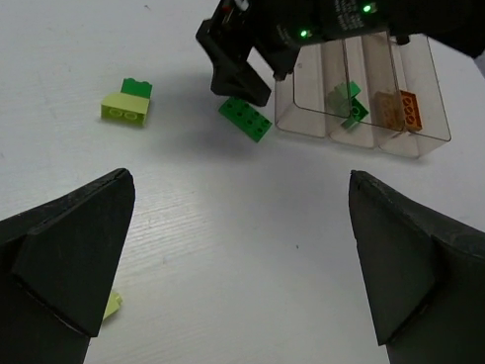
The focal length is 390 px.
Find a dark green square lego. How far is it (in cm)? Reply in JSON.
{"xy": [132, 87], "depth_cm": 42.4}
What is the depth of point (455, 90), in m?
0.673
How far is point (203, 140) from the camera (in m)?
0.461
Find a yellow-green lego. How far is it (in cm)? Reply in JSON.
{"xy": [119, 107], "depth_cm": 40.9}
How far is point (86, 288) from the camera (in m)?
0.110
